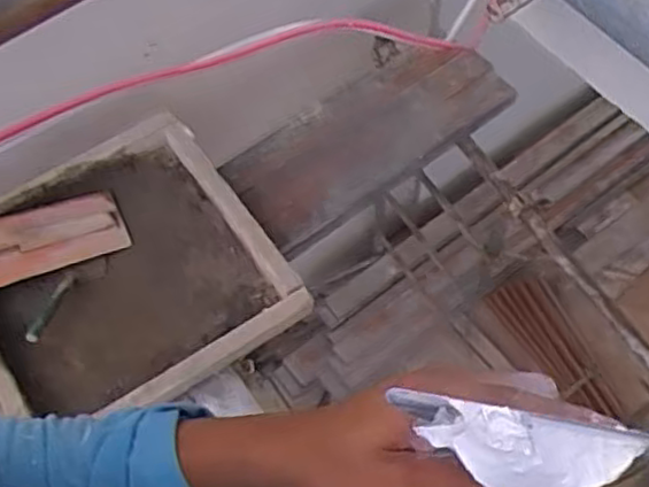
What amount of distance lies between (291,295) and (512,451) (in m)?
1.319

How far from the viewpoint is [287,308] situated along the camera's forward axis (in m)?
1.569

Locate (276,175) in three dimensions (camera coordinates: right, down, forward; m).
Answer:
(-0.117, -0.166, 1.874)

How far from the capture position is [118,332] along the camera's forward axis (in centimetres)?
162.0

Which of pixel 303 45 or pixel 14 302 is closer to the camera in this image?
pixel 14 302

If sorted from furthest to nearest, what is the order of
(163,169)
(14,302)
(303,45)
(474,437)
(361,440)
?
1. (303,45)
2. (163,169)
3. (14,302)
4. (361,440)
5. (474,437)

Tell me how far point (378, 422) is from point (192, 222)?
1436 millimetres

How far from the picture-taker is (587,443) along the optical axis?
0.272 m

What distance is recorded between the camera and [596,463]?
0.273m

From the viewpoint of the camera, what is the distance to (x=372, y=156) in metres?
1.962

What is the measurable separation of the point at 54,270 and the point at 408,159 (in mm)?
893

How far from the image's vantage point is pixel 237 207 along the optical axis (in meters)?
1.760

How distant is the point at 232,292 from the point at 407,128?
0.677m

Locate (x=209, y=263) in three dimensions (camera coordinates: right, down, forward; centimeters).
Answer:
(-25.1, 4.4, 168.6)

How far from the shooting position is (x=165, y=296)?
1661mm

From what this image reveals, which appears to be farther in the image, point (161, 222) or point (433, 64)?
point (433, 64)

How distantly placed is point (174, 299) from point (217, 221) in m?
0.209

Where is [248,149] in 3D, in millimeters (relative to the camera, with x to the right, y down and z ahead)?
(-187, -231, 1906)

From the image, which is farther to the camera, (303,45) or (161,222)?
(303,45)

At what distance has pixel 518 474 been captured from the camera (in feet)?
0.873

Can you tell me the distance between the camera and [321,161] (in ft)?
6.316

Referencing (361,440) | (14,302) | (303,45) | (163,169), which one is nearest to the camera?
(361,440)

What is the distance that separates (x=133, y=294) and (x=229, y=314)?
0.776 ft
